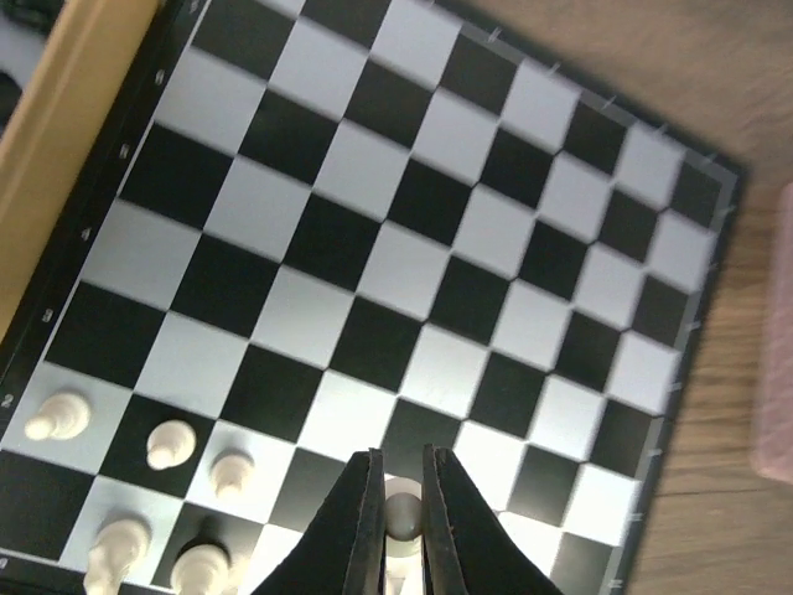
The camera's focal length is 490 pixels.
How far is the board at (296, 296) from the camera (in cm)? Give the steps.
True size ≈ 29.6 cm
Endpoints: (28, 295), (709, 298)
Size in pixels = √((709 - 28)² + (298 - 295)²) = 681 px
Depth = focal length × true size / size in pixels = 490 × 29.6 / 681 = 21.3 cm
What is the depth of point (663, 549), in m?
0.250
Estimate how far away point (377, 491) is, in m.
0.075
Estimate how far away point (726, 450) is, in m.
0.262
